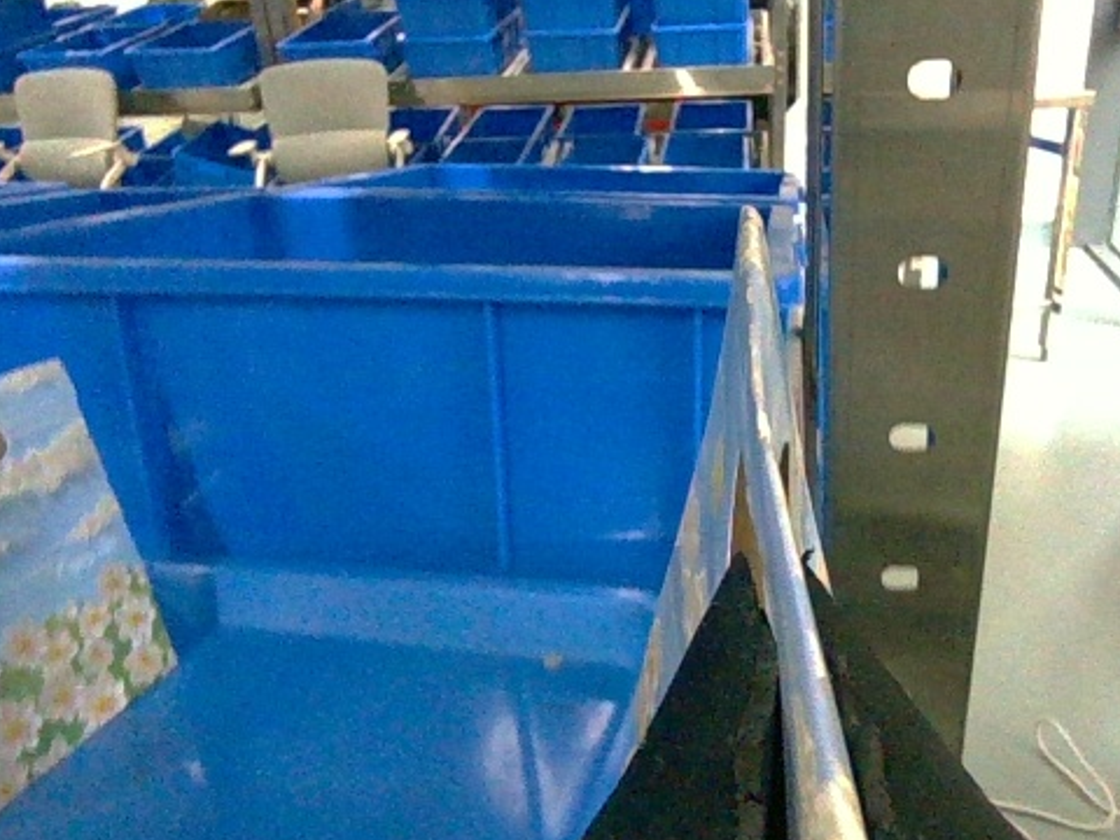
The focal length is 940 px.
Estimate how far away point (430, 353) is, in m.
0.45
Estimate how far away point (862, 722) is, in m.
0.07
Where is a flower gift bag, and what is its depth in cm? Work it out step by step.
Location: (40, 626)
Opposite edges: (47, 362), (47, 768)
Size in pixels = 768 − 362 = 406 px
True size ≈ 16.8 cm
Depth = focal length × true size ÷ size in pixels = 940 × 16.8 ÷ 406 = 38.9 cm
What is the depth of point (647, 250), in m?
0.80
